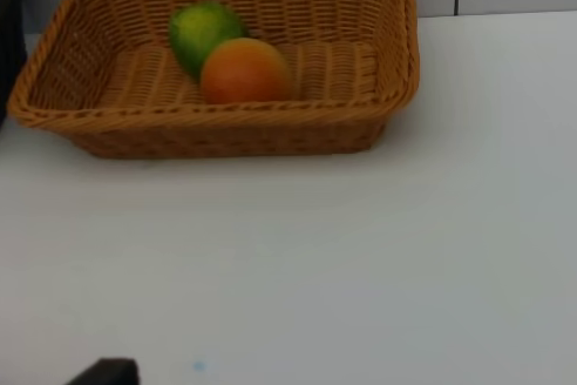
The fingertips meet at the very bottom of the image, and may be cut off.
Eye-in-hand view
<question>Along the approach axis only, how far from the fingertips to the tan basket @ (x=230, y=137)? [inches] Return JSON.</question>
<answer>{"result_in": 16}</answer>
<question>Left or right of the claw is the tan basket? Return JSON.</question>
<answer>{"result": "left"}</answer>
